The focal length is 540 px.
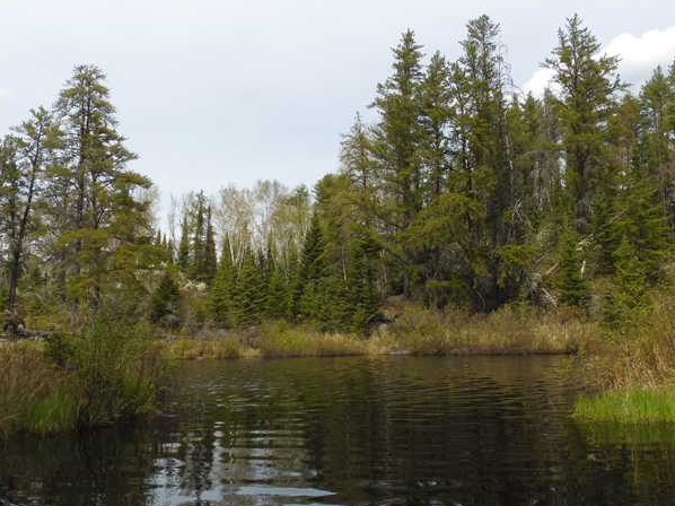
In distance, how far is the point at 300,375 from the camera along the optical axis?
65.8 feet

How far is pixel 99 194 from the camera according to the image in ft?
103

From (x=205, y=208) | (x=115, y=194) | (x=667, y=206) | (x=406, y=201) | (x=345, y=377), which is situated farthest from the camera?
(x=205, y=208)

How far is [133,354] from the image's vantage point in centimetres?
1049

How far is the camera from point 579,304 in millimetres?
30262

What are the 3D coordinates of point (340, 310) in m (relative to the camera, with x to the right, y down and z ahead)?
(0.24, 3.90, 37.83)

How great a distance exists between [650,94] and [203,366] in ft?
147

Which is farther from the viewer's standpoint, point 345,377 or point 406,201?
point 406,201

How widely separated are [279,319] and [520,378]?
2919cm

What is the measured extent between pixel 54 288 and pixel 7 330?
20.2 metres

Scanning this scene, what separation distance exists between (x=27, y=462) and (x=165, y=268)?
3453 cm

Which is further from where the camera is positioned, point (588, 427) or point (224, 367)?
point (224, 367)

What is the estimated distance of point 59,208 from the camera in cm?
3273

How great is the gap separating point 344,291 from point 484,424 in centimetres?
2950

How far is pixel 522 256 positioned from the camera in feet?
106

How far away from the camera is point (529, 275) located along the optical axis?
34294 millimetres

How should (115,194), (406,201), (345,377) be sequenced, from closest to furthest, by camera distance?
(345,377)
(115,194)
(406,201)

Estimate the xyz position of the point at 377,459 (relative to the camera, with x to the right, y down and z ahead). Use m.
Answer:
(0.53, 2.65, 7.11)

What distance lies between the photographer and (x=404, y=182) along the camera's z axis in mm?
37599

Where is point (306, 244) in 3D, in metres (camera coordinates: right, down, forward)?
(-2.71, -0.83, 48.16)

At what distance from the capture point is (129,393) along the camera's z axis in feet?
34.8

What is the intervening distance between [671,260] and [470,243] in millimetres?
11321

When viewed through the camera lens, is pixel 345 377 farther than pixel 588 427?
Yes
